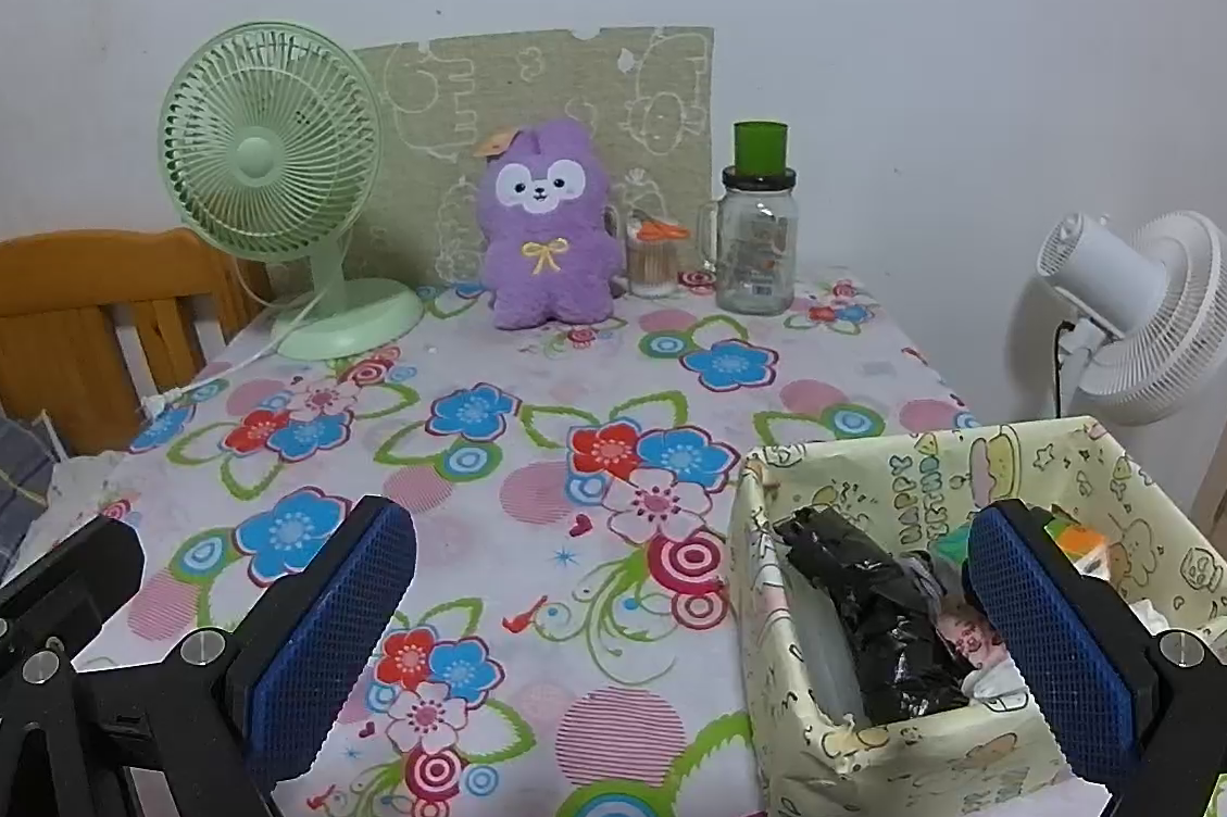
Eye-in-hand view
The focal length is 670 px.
Splitting the image with a vertical line between the white fan and the purple plush toy, is the purple plush toy in the right or left part?
Answer:
left
To stop the purple plush toy from being pushed sideways into the white fan, which side of the purple plush toy should a stopper go on, left or right, as the camera sees it?
Answer:
right
